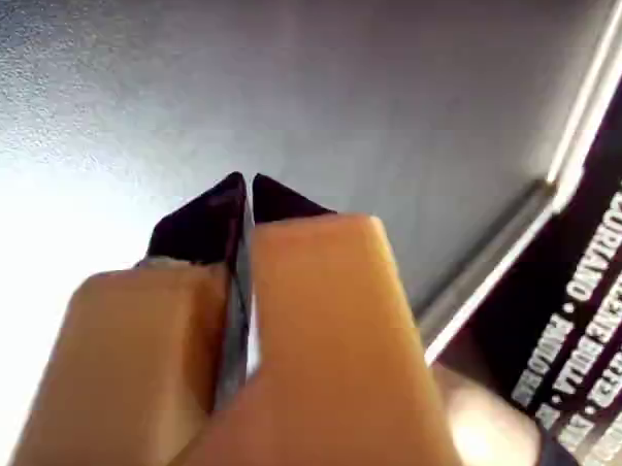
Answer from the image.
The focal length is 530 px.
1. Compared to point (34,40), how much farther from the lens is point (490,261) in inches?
13.1 in
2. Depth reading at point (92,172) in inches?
8.3 in
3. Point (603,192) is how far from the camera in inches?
23.8 in
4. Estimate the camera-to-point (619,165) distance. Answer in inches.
22.8 in
